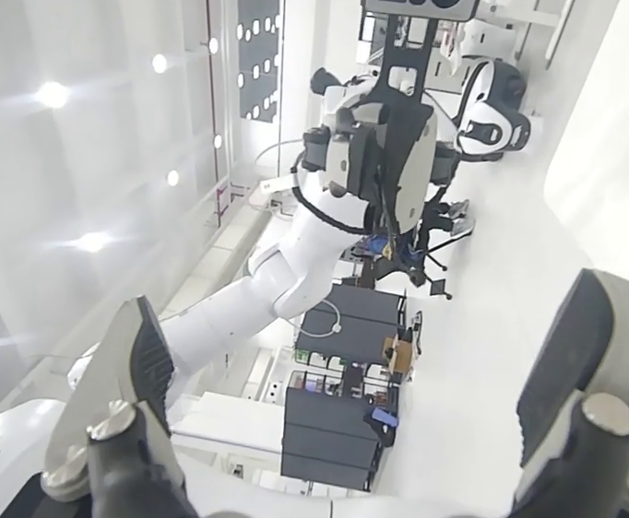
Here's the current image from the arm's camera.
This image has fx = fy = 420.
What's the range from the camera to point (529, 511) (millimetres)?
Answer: Approximately 61 mm.
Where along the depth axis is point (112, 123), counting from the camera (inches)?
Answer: Approximately 229.4 in.
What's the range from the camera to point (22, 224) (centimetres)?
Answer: Approximately 489.9 cm.
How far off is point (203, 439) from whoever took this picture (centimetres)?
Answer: Approximately 618.0 cm.
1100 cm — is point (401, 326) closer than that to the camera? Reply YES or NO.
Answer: YES.
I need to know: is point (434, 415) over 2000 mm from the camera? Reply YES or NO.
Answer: YES.
